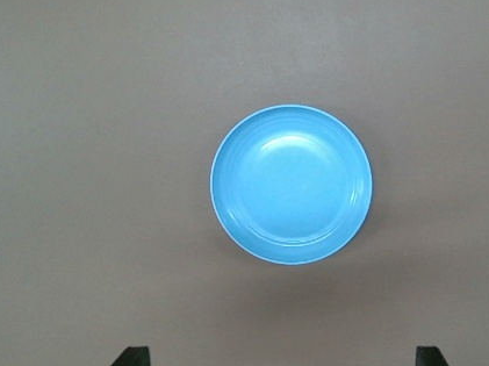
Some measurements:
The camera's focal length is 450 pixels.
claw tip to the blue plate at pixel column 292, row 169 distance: 0.41 m
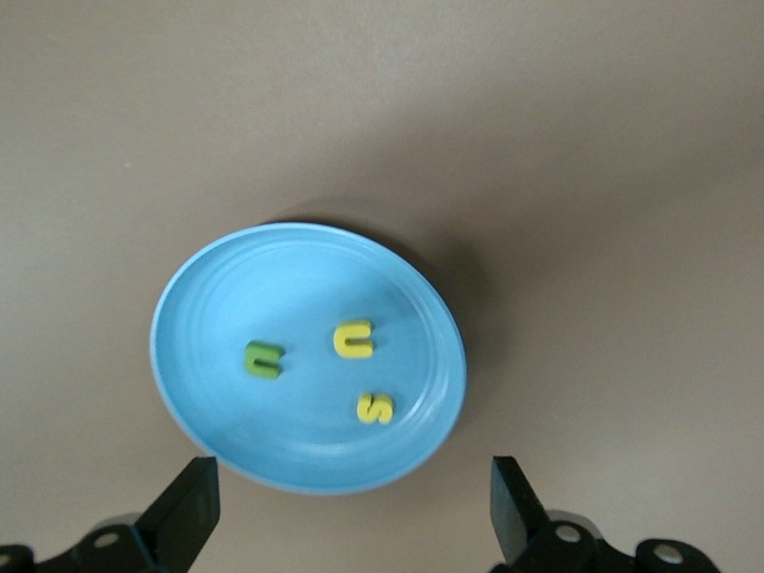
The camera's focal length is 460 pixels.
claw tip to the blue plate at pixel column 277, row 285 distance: 0.15 m
